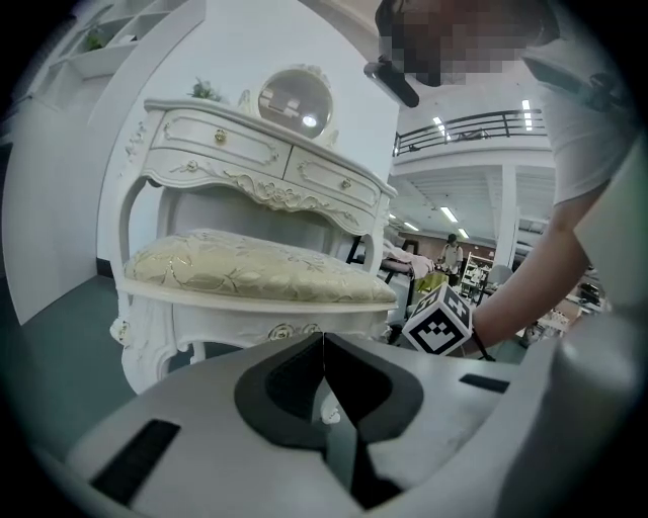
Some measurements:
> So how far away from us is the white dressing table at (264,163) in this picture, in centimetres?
Approximately 38.0 cm.
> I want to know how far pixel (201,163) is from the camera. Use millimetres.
I'd estimate 289 mm.
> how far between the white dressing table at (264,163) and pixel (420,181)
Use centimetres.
The distance is about 415.9 cm.
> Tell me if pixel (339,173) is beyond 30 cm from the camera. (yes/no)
Yes.
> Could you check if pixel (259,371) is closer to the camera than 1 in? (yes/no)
No.
